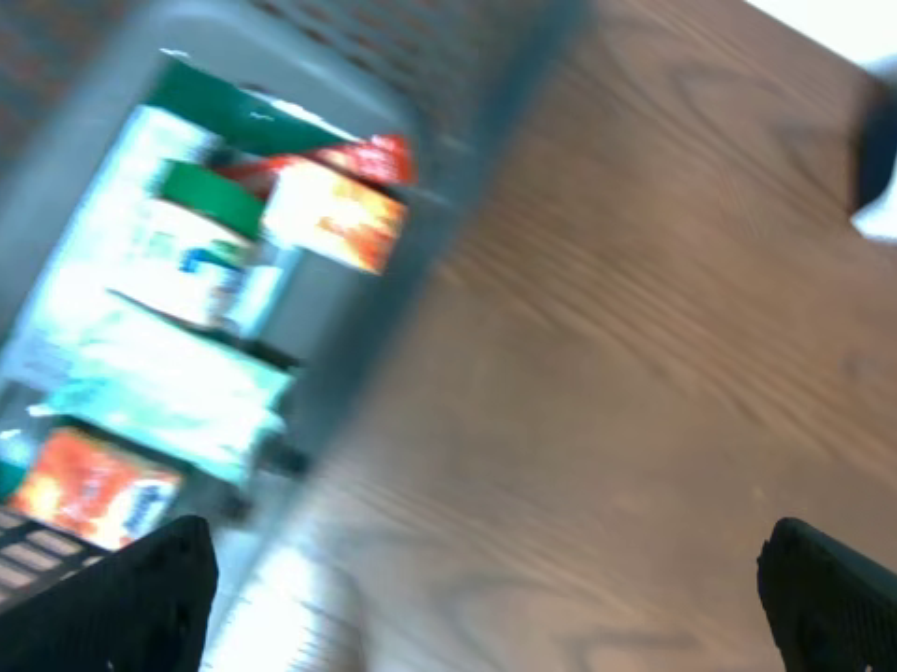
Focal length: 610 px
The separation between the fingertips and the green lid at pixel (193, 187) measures 32 centimeters.
